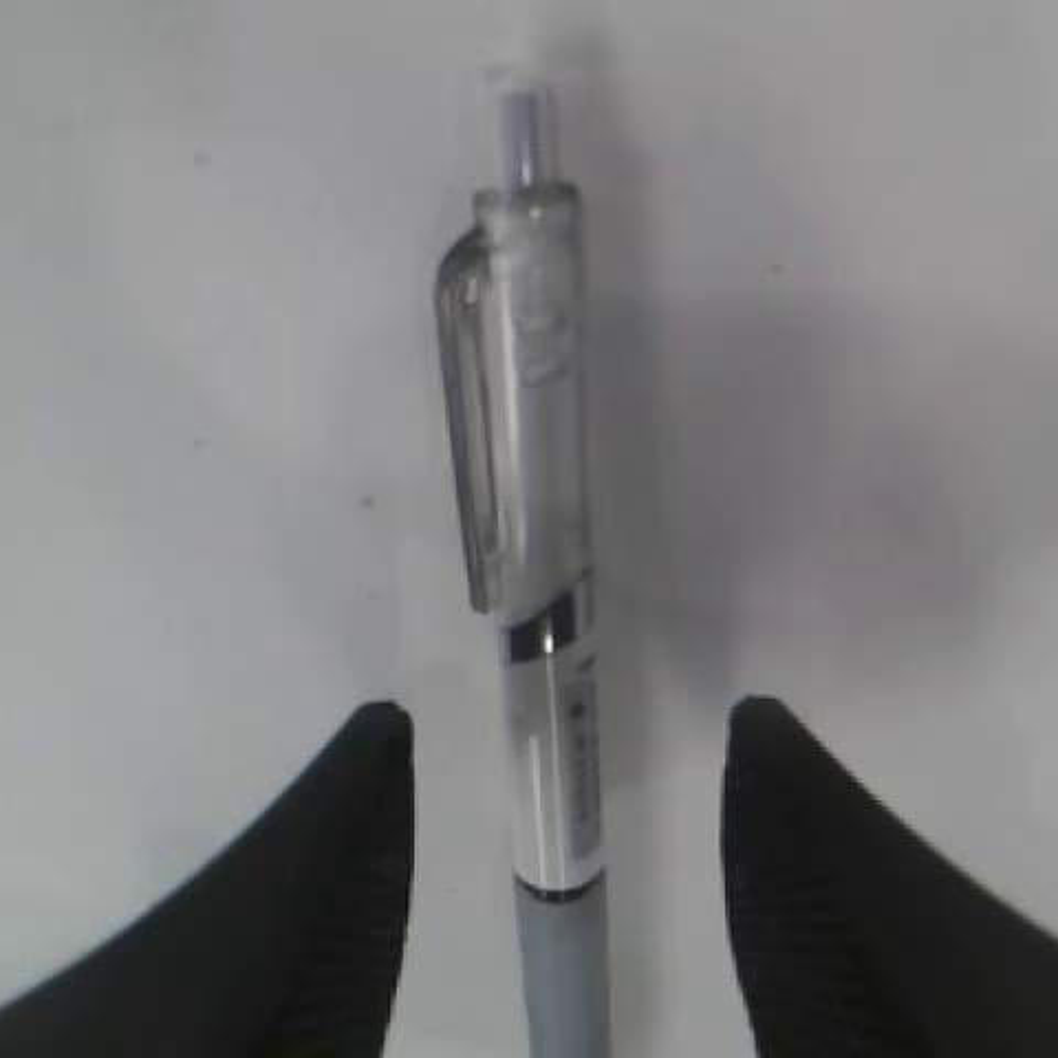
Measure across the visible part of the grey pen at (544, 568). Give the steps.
Real size ≈ 1.5 cm
Edge pixels: (467, 571), (590, 567)
Size in pixels = sqrt((590 - 467)^2 + (571 - 567)^2) = 123 px
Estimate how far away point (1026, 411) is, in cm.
12.0
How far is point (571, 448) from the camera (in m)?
0.12
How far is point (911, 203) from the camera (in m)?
0.11
